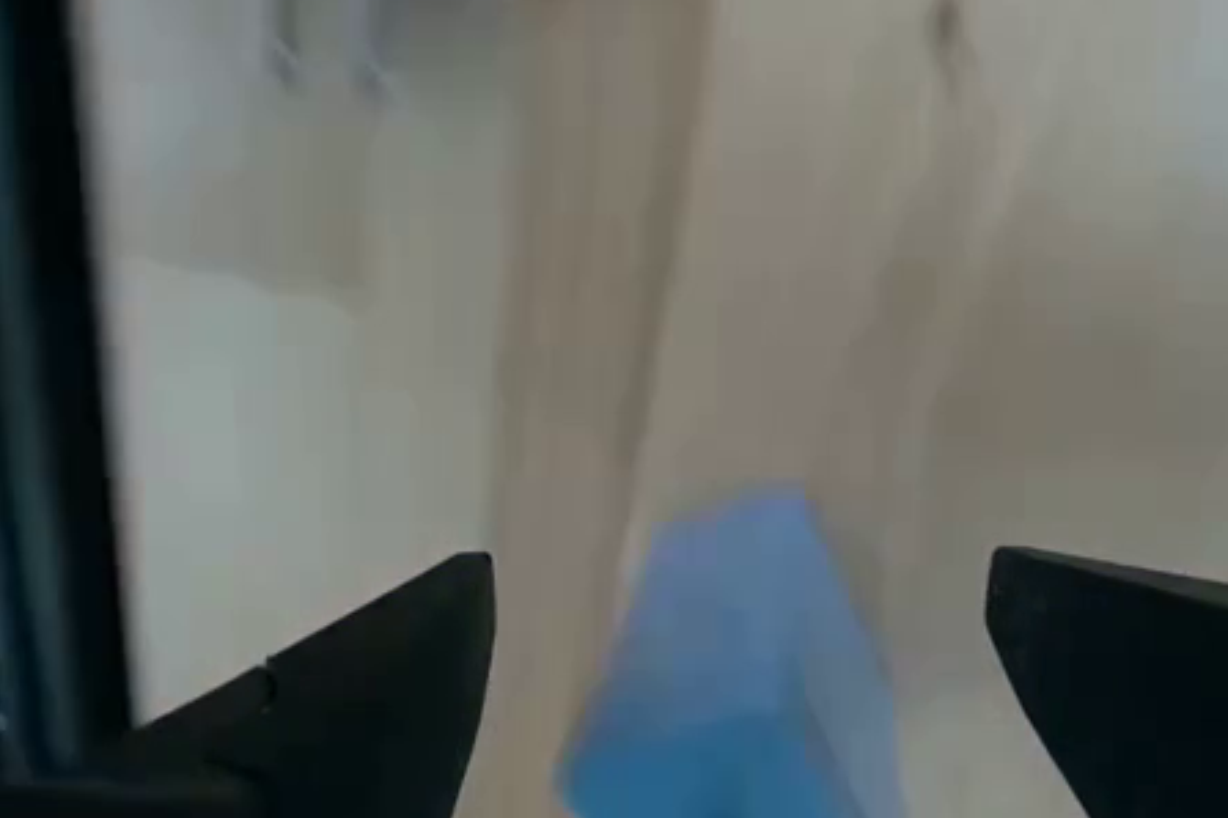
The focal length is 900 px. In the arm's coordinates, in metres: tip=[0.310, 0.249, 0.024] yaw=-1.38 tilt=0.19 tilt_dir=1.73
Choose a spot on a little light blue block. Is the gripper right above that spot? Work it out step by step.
Little light blue block: pixel (737, 748)
Spot straight below the gripper: (756, 592)
Offset right in the picture ≈ 0.001 m
Offset up in the picture ≈ -0.005 m
Picture right, in the arm's axes = (cos(yaw), sin(yaw)) = (cos(-1.38), sin(-1.38)) = (0.190, -0.982)
Picture up, in the arm's axes = (-sin(yaw), cos(yaw)) = (0.982, 0.190)
Move = offset right × picture right + offset up × picture up = 0.001 × (0.190, -0.982) + (-0.005) × (0.982, 0.190) = (-0.005, -0.002) m
New position = tip + move = (0.310, 0.249) + (-0.005, -0.002) = (0.305, 0.247) m
Length of the move = √((-0.005)² + (-0.002)²) = 0.005 m
Lined up (within 0.02 m)? 0.005 < 0.02, so yes
